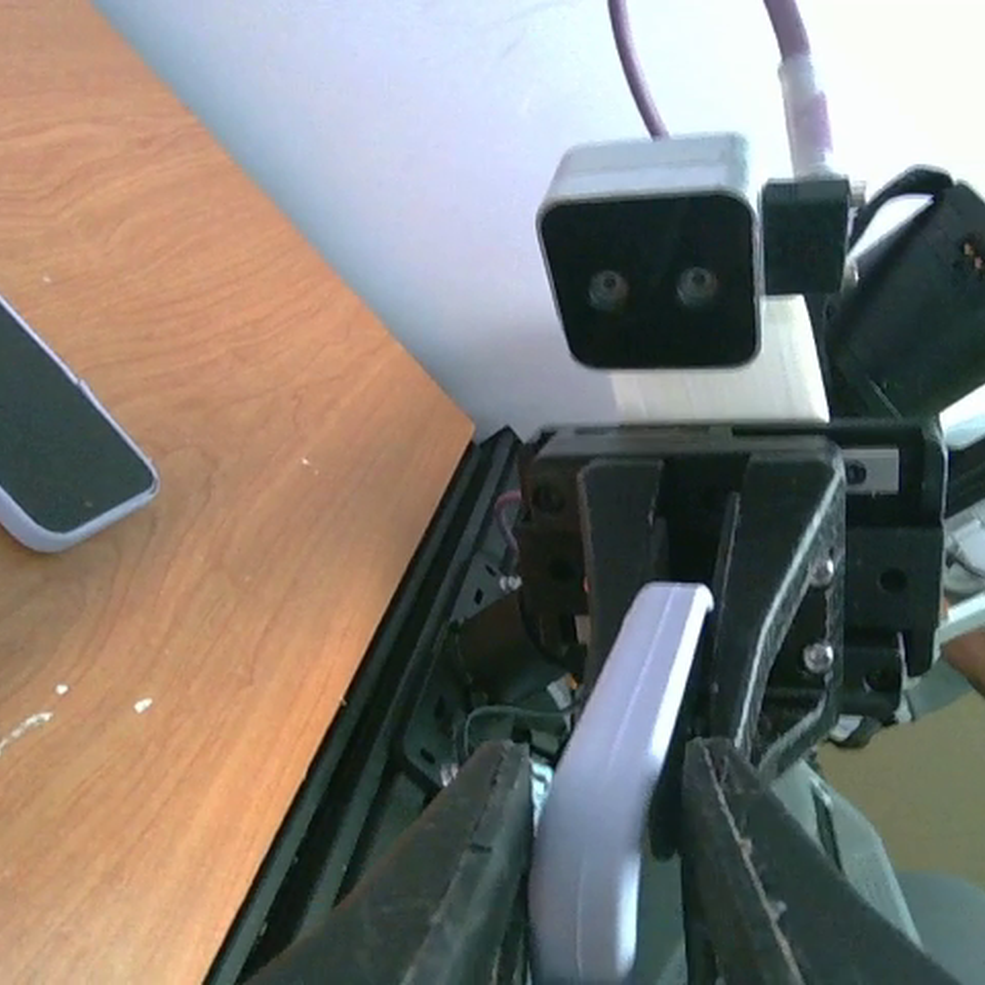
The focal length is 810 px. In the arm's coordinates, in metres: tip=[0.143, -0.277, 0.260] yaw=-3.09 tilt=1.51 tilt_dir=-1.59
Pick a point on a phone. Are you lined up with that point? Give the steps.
Phone: pixel (40, 452)
Spot straight below the gripper: (608, 788)
Error right in the image ≈ -0.094 m
Error up in the image ≈ 0.233 m
Image right, in the arm's axes = (cos(yaw), sin(yaw)) = (cos(-3.09), sin(-3.09)) = (-0.999, -0.052)
Image up, in the arm's axes = (-sin(yaw), cos(yaw)) = (0.052, -0.999)
Move = error right × image right + error up × image up = -0.094 × (-0.999, -0.052) + 0.233 × (0.052, -0.999) = (0.106, -0.228) m
Goal = tip + move = (0.143, -0.277) + (0.106, -0.228) = (0.249, -0.505) m
Length of the move = √(0.106² + (-0.228)²) = 0.251 m
Lined up (within 0.02 m)? 0.251 ≥ 0.02, so no
